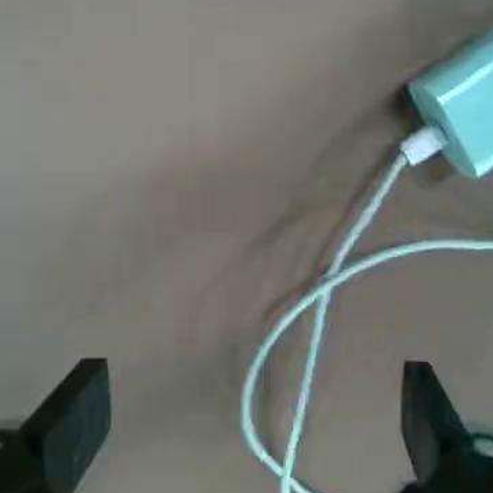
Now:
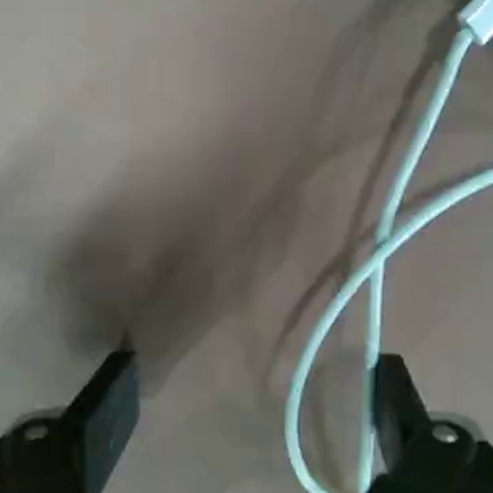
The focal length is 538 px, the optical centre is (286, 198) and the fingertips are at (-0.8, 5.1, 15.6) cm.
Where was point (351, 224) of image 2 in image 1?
[312, 261]
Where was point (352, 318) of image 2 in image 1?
[302, 324]
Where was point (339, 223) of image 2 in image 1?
[303, 261]
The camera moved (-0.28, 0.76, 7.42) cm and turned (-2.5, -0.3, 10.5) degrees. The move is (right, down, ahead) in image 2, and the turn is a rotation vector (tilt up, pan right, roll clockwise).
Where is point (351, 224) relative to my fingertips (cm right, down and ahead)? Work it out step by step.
In image 1: (312, 261)
Lens distortion: small
Corrected for the turn = (312, 261) rotated by (2.5, 0.3, -10.5) degrees = (324, 231)
Parallax in x = 324 − 351 = -27 px
Pixels from centre = 324 − 286 = 38 px
Depth = (focal length × move right − pixels from centre × move ahead) ÷ parallax = (538 × (-0.28) − 38 × 7.42) ÷ (-27) = (-150.64 − 281.96) ÷ (-27) = -432.6 ÷ (-27) = 16.0 cm
Right of the camera = (x − centre x) × depth ÷ focal length = (351 − 286) × 16.0 ÷ 538 = 1.9 cm
Down from the camera = (y − centre y) × depth ÷ focal length = (224 − 198) × 16.0 ÷ 538 = 0.8 cm
Offset = (right, down, depth) − fingertips = (1.9, 0.8, 16.0) − (-0.8, 5.1, 15.6) = (2.7, -4.3, 0.4) cm
Between the fingers? no
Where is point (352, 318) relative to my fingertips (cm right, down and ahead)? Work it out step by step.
In image 1: (302, 324)
Lens distortion: small
Corrected for the turn = (302, 324) rotated by (2.5, 0.3, -10.5) degrees = (325, 294)
Parallax in x = 325 − 352 = -27 px
Pixels from centre = 325 − 286 = 39 px
Depth = (focal length × move right − pixels from centre × move ahead) ÷ parallax = (538 × (-0.28) − 39 × 7.42) ÷ (-27) = (-150.64 − 289.38) ÷ (-27) = -440.02 ÷ (-27) = 16.3 cm
Right of the camera = (x − centre x) × depth ÷ focal length = (352 − 286) × 16.3 ÷ 538 = 2.0 cm
Down from the camera = (y − centre y) × depth ÷ focal length = (318 − 198) × 16.3 ÷ 538 = 3.6 cm
Offset = (right, down, depth) − fingertips = (2.0, 3.6, 16.3) − (-0.8, 5.1, 15.6) = (2.8, -1.5, 0.7) cm
Between the fingers? maybe
